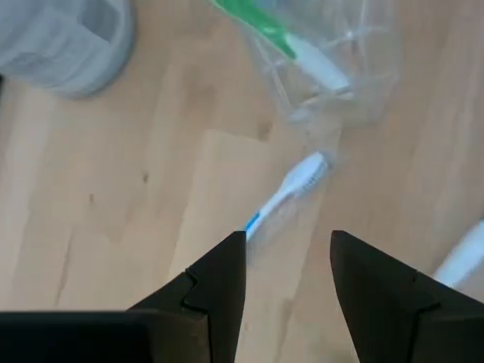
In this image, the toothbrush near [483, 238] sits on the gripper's right.
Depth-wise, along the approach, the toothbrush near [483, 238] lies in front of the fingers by 7.6 cm.
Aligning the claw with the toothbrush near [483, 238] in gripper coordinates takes 12.6 cm right and 4.1 cm down.
